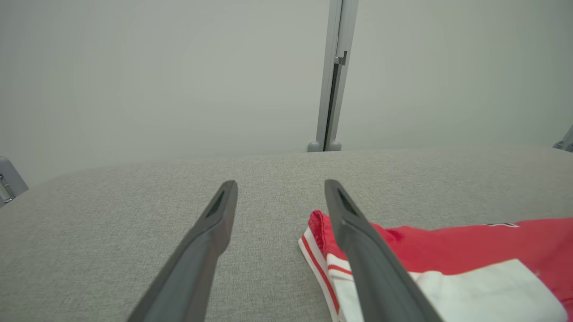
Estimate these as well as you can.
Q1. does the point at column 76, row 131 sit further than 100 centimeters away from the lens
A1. No

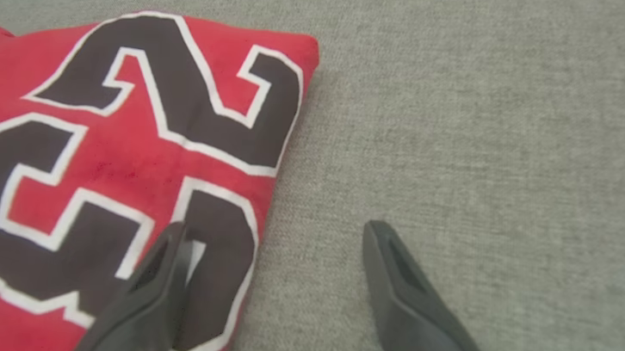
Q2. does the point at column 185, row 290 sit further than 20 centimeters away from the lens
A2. No

